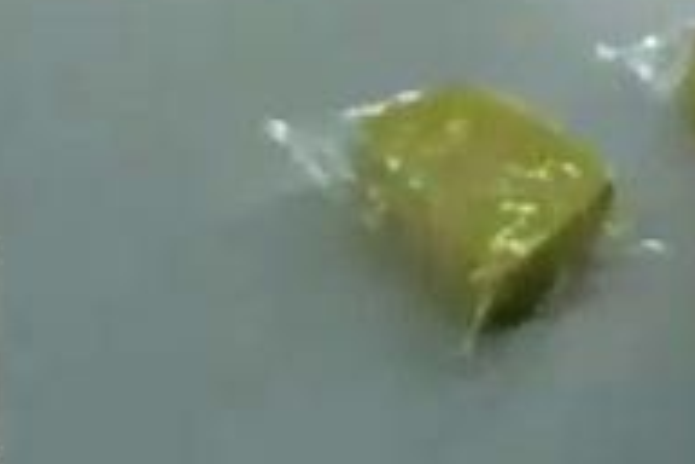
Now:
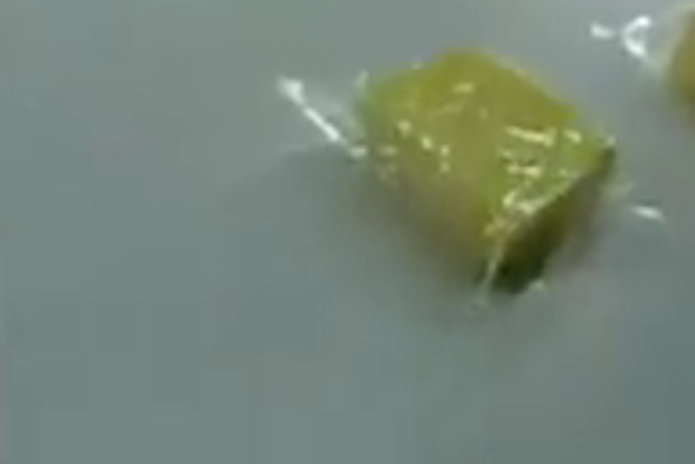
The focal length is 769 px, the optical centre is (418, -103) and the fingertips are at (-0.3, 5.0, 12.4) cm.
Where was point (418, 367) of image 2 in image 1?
[403, 412]
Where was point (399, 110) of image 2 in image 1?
[389, 149]
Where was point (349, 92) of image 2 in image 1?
[338, 131]
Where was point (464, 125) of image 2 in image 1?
[454, 165]
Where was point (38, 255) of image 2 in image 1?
[29, 288]
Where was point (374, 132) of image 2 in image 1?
[363, 172]
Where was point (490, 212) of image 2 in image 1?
[478, 256]
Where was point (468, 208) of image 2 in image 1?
[458, 250]
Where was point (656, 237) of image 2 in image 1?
[661, 270]
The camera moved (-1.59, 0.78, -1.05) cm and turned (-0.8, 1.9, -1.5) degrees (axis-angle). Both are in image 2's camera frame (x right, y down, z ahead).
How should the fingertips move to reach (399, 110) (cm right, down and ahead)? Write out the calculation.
In image 1: (389, 149)
Lens distortion: small
Without the rotation = (389, 149) rotated by (0.8, -1.9, 1.5) degrees = (357, 136)
Parallax in x = 357 − 399 = -42 px
Pixels from centre = 357 − 418 = -61 px
Depth = (focal length × move right − pixels from centre × move ahead) ÷ parallax = (769 × (-1.59) − (-61) × (-1.05)) ÷ (-42) = (-1222.71 − 64.05) ÷ (-42) = -1286.76 ÷ (-42) = 30.6 cm
Right of the camera ≈ -0.8 cm
Down from the camera ≈ 8.7 cm
Offset = (right, down, depth) − fingertips = (-0.8, 8.7, 30.6) − (-0.3, 5.0, 12.4) = (-0.5, 3.7, 18.2) cm
Between the fingers? no
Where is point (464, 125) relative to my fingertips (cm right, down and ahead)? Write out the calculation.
In image 1: (454, 165)
Lens distortion: small
Without the rotation = (454, 165) rotated by (0.8, -1.9, 1.5) degrees = (422, 153)
Parallax in x = 422 − 464 = -42 px
Pixels from centre = 422 − 418 = 4 px
Depth = (focal length × move right − pixels from centre × move ahead) ÷ parallax = (769 × (-1.59) − 4 × (-1.05)) ÷ (-42) = (-1222.71 − (-4.2)) ÷ (-42) = -1218.51 ÷ (-42) = 29.0 cm
Right of the camera ≈ 1.8 cm
Down from the camera ≈ 8.9 cm
Offset = (right, down, depth) − fingertips = (1.8, 8.9, 29.0) − (-0.3, 5.0, 12.4) = (2.1, 3.9, 16.6) cm
Between the fingers? no
